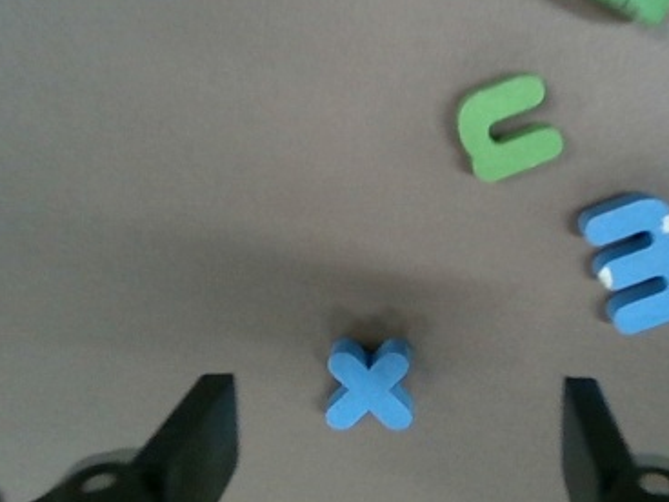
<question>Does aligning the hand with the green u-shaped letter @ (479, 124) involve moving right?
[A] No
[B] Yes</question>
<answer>[B] Yes</answer>
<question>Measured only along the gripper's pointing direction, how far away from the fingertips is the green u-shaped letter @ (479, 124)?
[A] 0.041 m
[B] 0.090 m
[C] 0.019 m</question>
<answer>[C] 0.019 m</answer>
